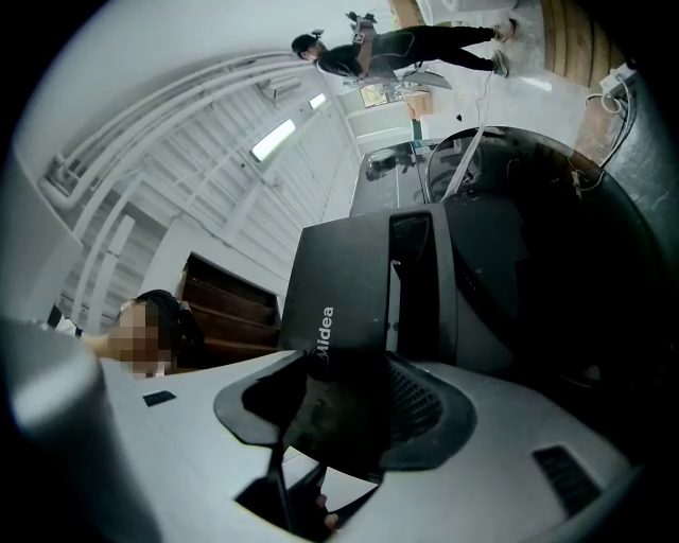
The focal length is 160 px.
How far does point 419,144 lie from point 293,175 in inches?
117.82

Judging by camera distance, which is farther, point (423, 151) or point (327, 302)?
point (423, 151)

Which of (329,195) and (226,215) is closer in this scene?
(226,215)

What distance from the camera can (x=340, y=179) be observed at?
441.4 cm

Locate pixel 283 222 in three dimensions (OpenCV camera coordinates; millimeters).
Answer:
(-990, -823, 2505)

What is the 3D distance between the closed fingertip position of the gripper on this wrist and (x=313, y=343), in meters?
0.01

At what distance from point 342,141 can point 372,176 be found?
19.624 feet

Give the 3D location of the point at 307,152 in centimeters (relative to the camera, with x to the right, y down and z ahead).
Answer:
(-79.0, -260.8, 297.0)

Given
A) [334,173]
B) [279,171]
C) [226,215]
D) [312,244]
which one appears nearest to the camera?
[312,244]

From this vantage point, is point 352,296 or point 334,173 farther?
point 334,173

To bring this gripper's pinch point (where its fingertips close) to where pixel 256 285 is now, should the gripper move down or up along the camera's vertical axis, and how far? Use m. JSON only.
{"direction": "down", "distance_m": 0.123}

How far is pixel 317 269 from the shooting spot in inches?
4.56

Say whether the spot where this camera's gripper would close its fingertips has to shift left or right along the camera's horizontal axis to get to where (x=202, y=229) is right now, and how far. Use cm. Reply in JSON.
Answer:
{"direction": "left", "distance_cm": 130.4}

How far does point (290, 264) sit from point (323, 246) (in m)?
2.68

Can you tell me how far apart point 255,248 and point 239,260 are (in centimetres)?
48.6

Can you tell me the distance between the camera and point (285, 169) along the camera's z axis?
2461 mm

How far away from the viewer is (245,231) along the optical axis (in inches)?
73.24

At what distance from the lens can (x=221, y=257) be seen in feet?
4.49

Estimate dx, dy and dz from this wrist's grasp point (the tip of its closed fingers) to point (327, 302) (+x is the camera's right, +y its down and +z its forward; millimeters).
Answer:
(-4, -32, 0)

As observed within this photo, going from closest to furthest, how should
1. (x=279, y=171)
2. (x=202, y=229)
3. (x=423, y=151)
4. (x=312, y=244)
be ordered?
(x=312, y=244) < (x=423, y=151) < (x=202, y=229) < (x=279, y=171)

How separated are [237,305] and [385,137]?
6432 millimetres

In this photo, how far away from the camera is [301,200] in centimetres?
291.4

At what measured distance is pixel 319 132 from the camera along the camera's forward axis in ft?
10.97

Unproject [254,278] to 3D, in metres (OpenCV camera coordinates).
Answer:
(-1.051, 0.080, 1.740)

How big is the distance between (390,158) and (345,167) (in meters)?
5.48

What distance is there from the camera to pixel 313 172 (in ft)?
10.67

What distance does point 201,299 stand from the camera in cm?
118.8
